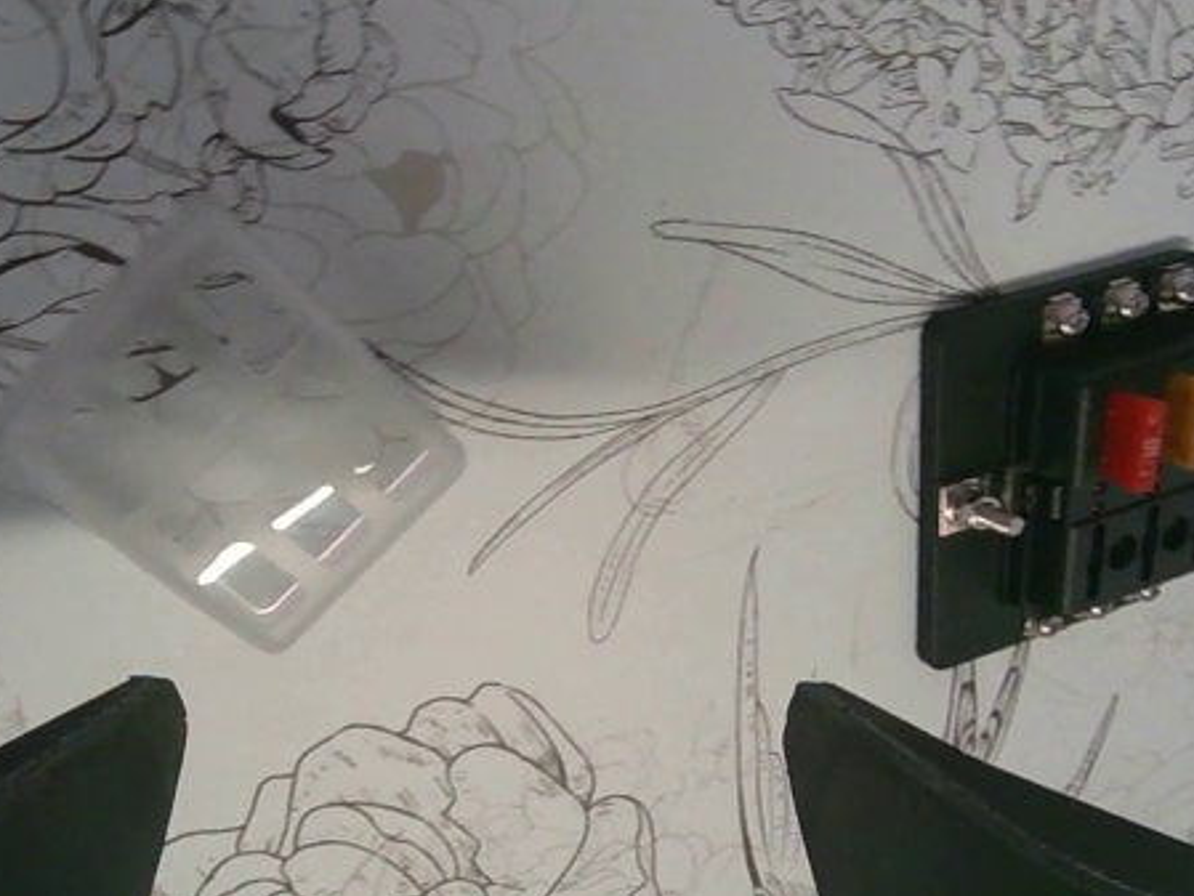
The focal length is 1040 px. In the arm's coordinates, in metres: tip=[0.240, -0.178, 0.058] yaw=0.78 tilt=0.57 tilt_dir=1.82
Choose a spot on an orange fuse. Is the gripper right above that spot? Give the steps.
Orange fuse: at (1192, 397)
Where the gripper would land: (370, 565)
Offset right in the image ≈ 0.163 m
Offset up in the image ≈ 0.027 m
Image right, in the arm's axes = (cos(yaw), sin(yaw)) = (cos(0.78), sin(0.78)) = (0.711, 0.703)
Image up, in the arm's axes = (-sin(yaw), cos(yaw)) = (-0.703, 0.711)
Move = offset right × image right + offset up × image up = 0.163 × (0.711, 0.703) + 0.027 × (-0.703, 0.711) = (0.097, 0.134) m
New position = tip + move = (0.240, -0.178) + (0.097, 0.134) = (0.337, -0.044) m
Distance to move = √(0.097² + 0.134²) = 0.165 m
Lined up (within 0.02 m)? 0.165 ≥ 0.02, so no
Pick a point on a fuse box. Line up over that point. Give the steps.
Fuse box: at (1091, 397)
Where the gripper would land: (370, 565)
Offset right in the image ≈ 0.146 m
Offset up in the image ≈ 0.026 m
Image right, in the arm's axes = (cos(yaw), sin(yaw)) = (cos(0.78), sin(0.78)) = (0.711, 0.703)
Image up, in the arm's axes = (-sin(yaw), cos(yaw)) = (-0.703, 0.711)
Move = offset right × image right + offset up × image up = 0.146 × (0.711, 0.703) + 0.026 × (-0.703, 0.711) = (0.086, 0.121) m
New position = tip + move = (0.240, -0.178) + (0.086, 0.121) = (0.326, -0.057) m
Distance to move = √(0.086² + 0.121²) = 0.148 m
Lined up already (within 0.02 m)? 0.148 ≥ 0.02, so no
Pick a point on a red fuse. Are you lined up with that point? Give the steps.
Red fuse: at (1134, 450)
Where the gripper would land: (370, 565)
Offset right in the image ≈ 0.151 m
Offset up in the image ≈ 0.017 m
Image right, in the arm's axes = (cos(yaw), sin(yaw)) = (cos(0.78), sin(0.78)) = (0.711, 0.703)
Image up, in the arm's axes = (-sin(yaw), cos(yaw)) = (-0.703, 0.711)
Move = offset right × image right + offset up × image up = 0.151 × (0.711, 0.703) + 0.017 × (-0.703, 0.711) = (0.095, 0.118) m
New position = tip + move = (0.240, -0.178) + (0.095, 0.118) = (0.335, -0.060) m
Distance to move = √(0.095² + 0.118²) = 0.151 m
Lined up (within 0.02 m)? 0.151 ≥ 0.02, so no
